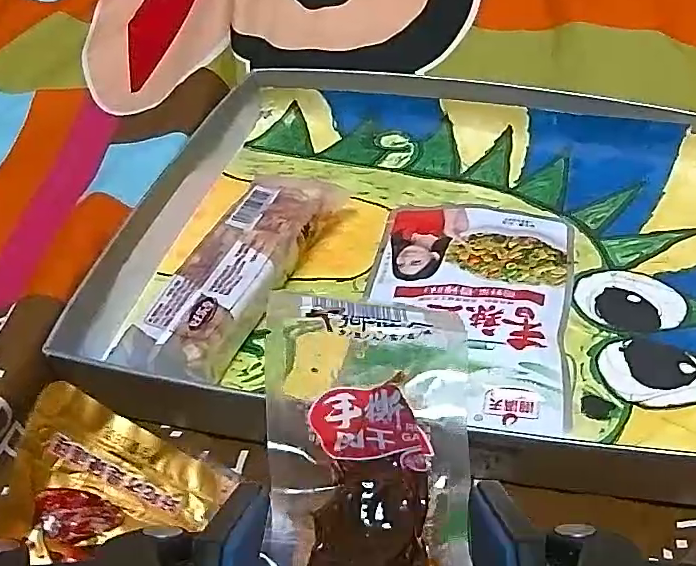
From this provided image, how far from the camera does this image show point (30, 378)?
11.35 inches

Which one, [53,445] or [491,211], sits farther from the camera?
[491,211]

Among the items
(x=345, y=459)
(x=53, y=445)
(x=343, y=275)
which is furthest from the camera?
(x=343, y=275)

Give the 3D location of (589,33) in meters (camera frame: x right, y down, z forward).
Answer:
(0.161, -0.169, 0.465)

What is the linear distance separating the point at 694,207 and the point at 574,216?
74mm

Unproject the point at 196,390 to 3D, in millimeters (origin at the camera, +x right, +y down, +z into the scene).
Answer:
(-57, 40, 277)

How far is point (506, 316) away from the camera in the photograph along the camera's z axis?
0.32 meters

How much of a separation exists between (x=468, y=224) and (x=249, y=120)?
0.17m

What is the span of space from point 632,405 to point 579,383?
25 millimetres

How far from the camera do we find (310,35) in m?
0.50

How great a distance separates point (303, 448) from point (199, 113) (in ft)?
1.03

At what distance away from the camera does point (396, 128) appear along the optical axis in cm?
45.8

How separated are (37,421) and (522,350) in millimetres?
203

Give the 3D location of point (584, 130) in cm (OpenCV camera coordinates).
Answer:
(14.1, -9.3, 42.8)

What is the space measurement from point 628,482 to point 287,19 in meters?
0.39

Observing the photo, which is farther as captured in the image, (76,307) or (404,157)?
(404,157)

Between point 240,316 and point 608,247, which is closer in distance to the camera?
point 240,316

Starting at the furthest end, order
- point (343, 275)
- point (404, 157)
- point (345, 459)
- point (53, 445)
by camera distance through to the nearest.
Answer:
point (404, 157), point (343, 275), point (53, 445), point (345, 459)

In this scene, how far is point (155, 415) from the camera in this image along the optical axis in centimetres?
29.6

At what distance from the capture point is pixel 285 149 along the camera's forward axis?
0.46 m

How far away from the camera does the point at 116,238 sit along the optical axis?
0.35m

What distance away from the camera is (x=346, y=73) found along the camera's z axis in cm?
45.4

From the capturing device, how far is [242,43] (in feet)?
1.64
